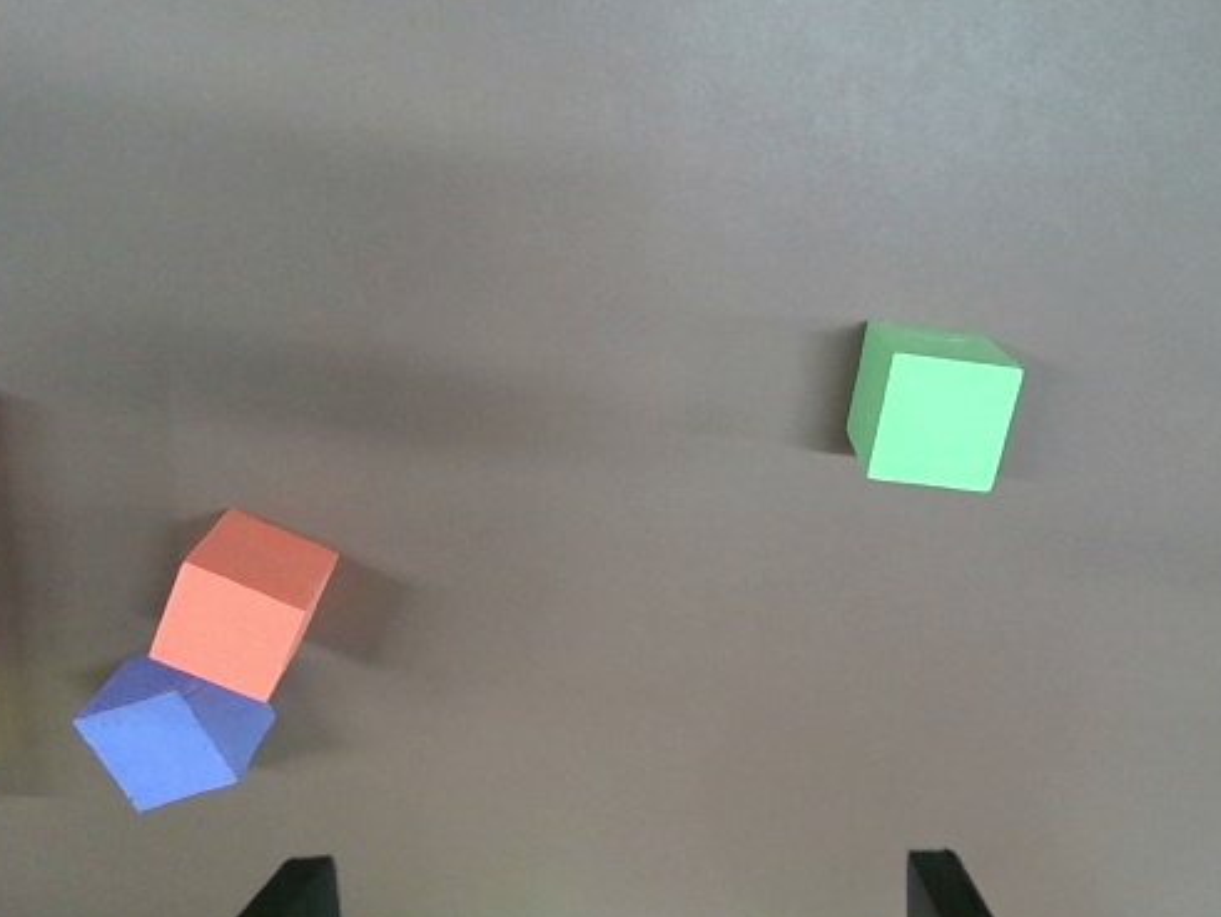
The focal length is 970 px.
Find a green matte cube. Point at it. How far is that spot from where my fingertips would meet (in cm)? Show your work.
Where the fingertips would meet: pixel (627, 865), depth ≈ 16.4 cm
Green matte cube: pixel (940, 409), depth ≈ 43.6 cm
Ahead = object depth − fingertip depth = 43.6 − 16.4 = 27.2 cm
Right of the fingertips ≈ 12.3 cm
Down from the fingertips ≈ -10.7 cm
Distance = √(ahead² + right² + down²) = √(27.2² + 12.3² + (-10.7)²) = 31.7 cm
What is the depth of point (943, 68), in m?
0.43
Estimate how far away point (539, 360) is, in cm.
47.5
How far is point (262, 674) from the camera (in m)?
0.47
